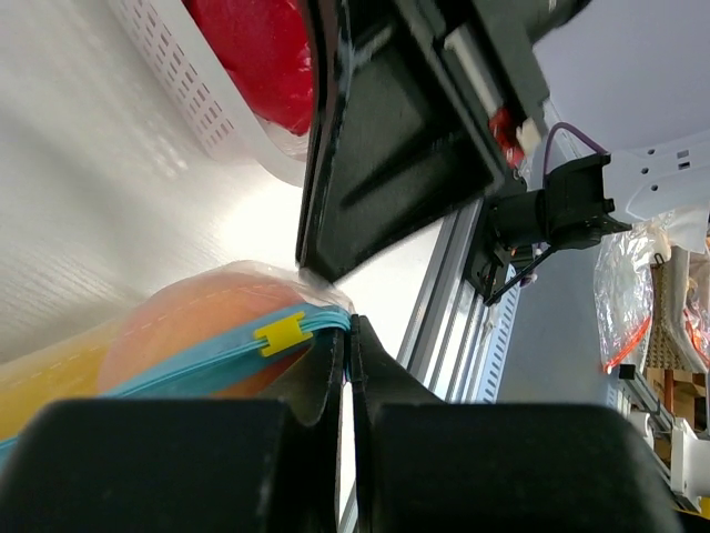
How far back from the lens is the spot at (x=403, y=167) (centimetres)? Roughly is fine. It's about 15 centimetres away.
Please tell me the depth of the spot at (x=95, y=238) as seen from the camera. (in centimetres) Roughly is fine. Maybe 25 centimetres.
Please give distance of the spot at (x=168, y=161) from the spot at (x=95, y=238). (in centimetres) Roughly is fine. Approximately 7 centimetres.
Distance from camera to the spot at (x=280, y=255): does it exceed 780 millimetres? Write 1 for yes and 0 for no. 0
